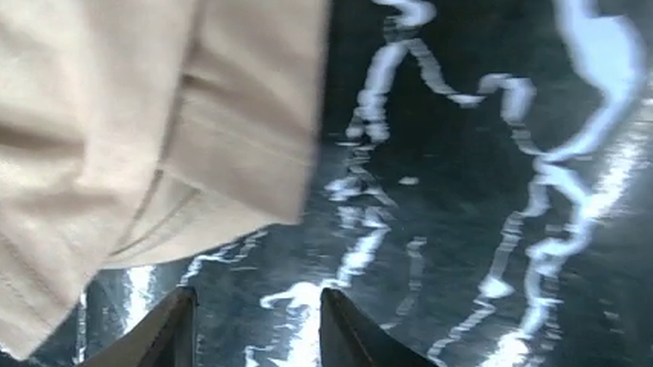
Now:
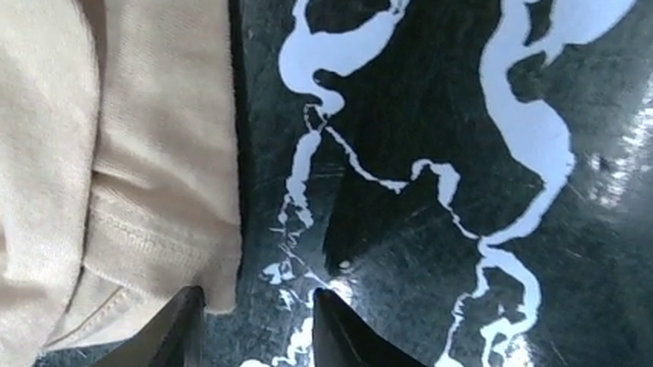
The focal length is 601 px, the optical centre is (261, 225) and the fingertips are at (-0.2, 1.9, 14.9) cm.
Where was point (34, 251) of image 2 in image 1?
[114, 153]
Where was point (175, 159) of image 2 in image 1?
[263, 64]
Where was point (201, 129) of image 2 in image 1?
[292, 35]
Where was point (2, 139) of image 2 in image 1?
[98, 37]
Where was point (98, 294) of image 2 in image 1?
[171, 201]
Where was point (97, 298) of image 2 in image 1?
[168, 205]
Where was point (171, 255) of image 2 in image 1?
[251, 159]
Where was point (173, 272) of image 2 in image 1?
[251, 177]
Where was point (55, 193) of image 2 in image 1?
[145, 91]
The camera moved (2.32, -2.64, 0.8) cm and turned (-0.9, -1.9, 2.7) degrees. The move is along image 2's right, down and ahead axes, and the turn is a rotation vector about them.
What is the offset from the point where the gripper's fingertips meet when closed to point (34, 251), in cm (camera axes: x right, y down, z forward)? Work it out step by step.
Same point in image 1: (114, 153)
Lens distortion: small
Corrected for the turn = (114, 153) rotated by (0.9, 1.9, -2.7) degrees = (131, 150)
Parallax in y = 150 - 251 = -101 px
Pixels from centre = 150 - 225 = -75 px
Depth = (focal length * move down - pixels from centre * move ahead) / parallax = (601 * (-2.64) - (-75) * 0.8) / (-101) = (-1586.64 - (-60)) / (-101) = -1526.64 / (-101) = 15.1 cm
Right of the camera = (x - centre x) * depth / focal length = (34 - 261) * 15.1 / 601 = -5.7 cm
Down from the camera = (y - centre y) * depth / focal length = (251 - 225) * 15.1 / 601 = 0.7 cm
From the fingertips = (right, down, depth) - fingertips = (-5.7, 0.7, 15.1) - (-0.2, 1.9, 14.9) = (-5.5, -1.2, 0.2) cm
Between the fingers? no
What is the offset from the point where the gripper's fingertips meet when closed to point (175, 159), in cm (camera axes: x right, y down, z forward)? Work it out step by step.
Same point in image 1: (263, 64)
Lens distortion: small
Corrected for the turn = (263, 64) rotated by (0.9, 1.9, -2.7) degrees = (275, 53)
Parallax in y = 53 - 159 = -106 px
Pixels from centre = 53 - 225 = -172 px
Depth = (focal length * move down - pixels from centre * move ahead) / parallax = (601 * (-2.64) - (-172) * 0.8) / (-106) = (-1586.64 - (-137.6)) / (-106) = -1449.04 / (-106) = 13.7 cm
Right of the camera = (x - centre x) * depth / focal length = (175 - 261) * 13.7 / 601 = -2.0 cm
Down from the camera = (y - centre y) * depth / focal length = (159 - 225) * 13.7 / 601 = -1.5 cm
From the fingertips = (right, down, depth) - fingertips = (-2.0, -1.5, 13.7) - (-0.2, 1.9, 14.9) = (-1.8, -3.4, -1.2) cm
Between the fingers? no
